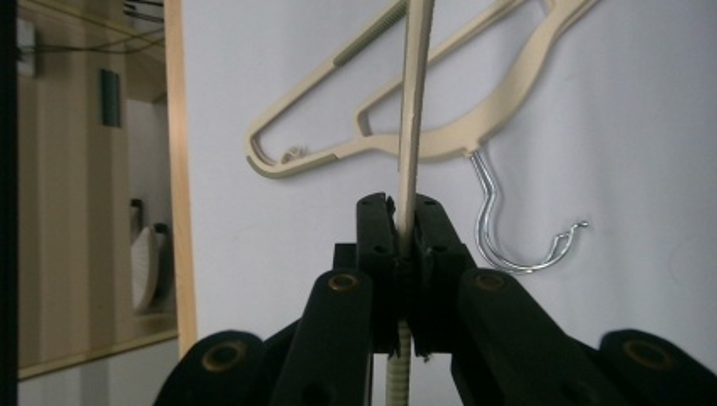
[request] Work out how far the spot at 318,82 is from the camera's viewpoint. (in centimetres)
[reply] 31.6
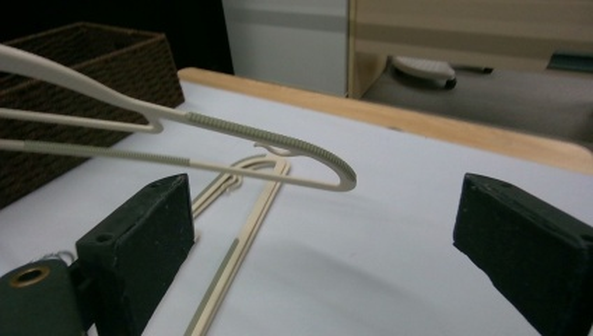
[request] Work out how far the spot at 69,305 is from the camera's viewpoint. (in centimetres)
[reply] 5.1
